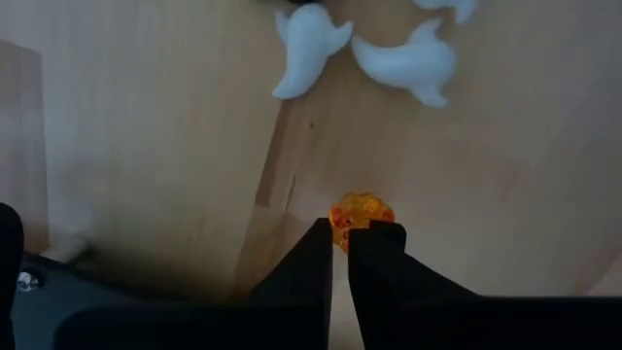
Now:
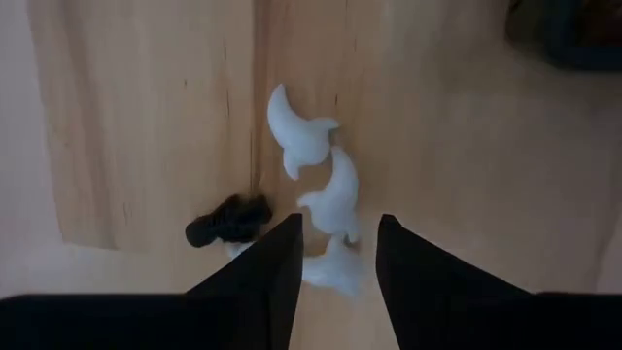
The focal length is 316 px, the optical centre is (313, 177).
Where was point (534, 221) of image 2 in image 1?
out of view
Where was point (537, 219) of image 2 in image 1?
out of view
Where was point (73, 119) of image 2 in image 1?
out of view
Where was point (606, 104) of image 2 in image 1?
out of view
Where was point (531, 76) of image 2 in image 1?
out of view
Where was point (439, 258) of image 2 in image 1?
on the gripper
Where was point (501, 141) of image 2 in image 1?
out of view
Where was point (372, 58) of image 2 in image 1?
out of view
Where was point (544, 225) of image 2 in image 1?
out of view
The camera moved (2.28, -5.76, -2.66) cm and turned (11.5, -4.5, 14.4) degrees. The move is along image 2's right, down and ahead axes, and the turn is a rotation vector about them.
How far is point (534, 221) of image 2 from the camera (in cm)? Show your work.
Same point in image 1: out of view, so can't triangulate
Estimated depth ~ 11.2 cm
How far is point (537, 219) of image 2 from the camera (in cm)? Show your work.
Same point in image 1: out of view, so can't triangulate
Estimated depth ~ 11.1 cm
